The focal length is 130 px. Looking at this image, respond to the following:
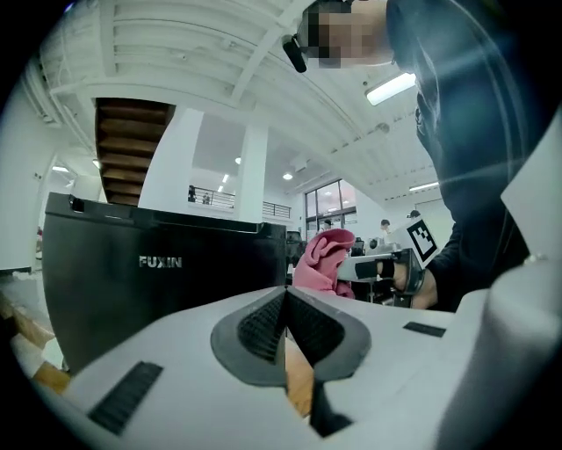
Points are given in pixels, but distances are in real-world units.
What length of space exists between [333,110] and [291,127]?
2.098 feet

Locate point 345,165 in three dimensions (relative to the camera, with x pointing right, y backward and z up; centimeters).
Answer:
(128.5, -251.2, 117.1)

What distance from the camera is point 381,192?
11.535 feet

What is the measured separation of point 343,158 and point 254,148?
6.378ft

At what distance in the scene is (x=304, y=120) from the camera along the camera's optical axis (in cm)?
167.9

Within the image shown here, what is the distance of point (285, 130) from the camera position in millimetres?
1593

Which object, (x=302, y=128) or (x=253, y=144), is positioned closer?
(x=253, y=144)

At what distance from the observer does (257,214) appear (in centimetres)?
119.9

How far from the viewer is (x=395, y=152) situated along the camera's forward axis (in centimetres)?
190.7

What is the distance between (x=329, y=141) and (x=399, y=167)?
1.823m

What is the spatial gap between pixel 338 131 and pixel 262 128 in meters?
1.264

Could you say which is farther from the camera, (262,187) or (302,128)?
(302,128)

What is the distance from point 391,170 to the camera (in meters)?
2.467

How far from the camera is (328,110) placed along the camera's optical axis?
144.0 centimetres

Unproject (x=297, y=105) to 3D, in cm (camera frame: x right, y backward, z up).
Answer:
(17.3, -142.2, 155.3)

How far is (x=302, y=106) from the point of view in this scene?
4.732 ft

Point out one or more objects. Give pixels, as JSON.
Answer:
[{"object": "cloth", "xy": [320, 261]}]
